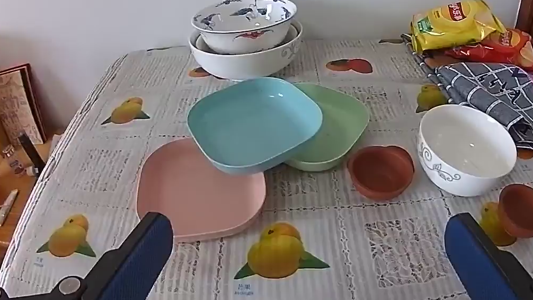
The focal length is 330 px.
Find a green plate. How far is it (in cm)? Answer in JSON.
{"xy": [341, 125], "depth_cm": 44.5}
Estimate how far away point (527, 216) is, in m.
0.294
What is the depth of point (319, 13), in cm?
65.5
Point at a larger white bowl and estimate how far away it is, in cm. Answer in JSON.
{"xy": [246, 59], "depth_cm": 47.3}
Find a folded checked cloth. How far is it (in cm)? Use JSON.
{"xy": [516, 98], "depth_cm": 45.9}
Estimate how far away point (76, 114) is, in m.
0.469
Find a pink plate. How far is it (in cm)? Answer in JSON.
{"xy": [201, 194], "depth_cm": 34.4}
